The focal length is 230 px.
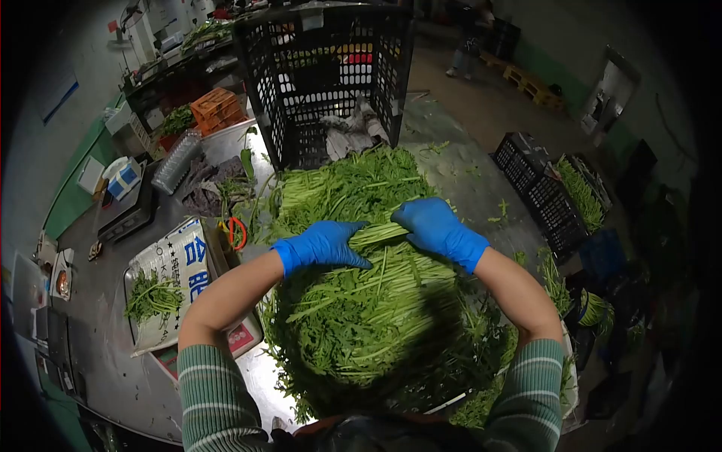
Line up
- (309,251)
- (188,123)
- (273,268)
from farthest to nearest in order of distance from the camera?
(188,123), (309,251), (273,268)

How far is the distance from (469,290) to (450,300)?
0.159 metres

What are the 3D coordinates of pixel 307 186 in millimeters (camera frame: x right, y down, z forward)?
(-115, -107, 550)

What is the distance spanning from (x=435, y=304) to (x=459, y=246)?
0.144 meters

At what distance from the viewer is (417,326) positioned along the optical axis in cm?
37.2

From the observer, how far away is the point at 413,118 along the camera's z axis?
0.840 meters

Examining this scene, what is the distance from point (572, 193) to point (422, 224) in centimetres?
120.9

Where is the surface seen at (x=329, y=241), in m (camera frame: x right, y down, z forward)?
(-0.036, 0.016, 0.336)

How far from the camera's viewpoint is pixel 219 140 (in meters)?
0.787

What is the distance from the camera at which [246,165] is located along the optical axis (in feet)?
2.339

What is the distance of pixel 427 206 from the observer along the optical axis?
1.082ft

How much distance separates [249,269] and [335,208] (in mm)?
274

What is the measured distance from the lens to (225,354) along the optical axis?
0.205 meters

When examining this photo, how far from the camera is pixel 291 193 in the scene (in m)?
0.538

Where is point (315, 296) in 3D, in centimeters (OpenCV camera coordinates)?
(-6.9, 11.8, 39.8)

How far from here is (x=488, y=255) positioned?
10.89 inches

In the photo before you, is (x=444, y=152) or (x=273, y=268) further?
(x=444, y=152)

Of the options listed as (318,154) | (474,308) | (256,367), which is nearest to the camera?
(256,367)

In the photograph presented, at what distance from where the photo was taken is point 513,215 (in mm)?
625

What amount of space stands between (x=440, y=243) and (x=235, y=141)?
0.843m

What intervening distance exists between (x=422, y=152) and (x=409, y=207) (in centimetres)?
48.0

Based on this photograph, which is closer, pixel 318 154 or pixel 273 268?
pixel 273 268

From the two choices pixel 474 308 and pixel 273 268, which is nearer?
pixel 273 268
